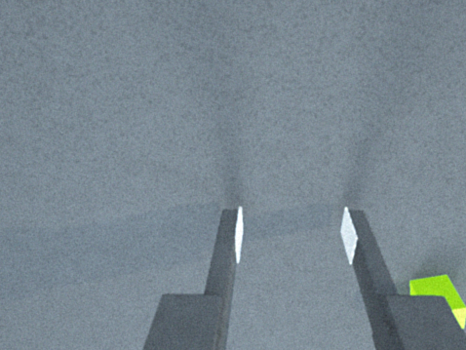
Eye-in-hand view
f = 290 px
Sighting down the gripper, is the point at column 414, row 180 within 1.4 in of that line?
no

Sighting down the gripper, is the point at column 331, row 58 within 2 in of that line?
no

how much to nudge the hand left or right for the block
right 3.2 in

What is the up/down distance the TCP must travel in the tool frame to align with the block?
down 1.9 in

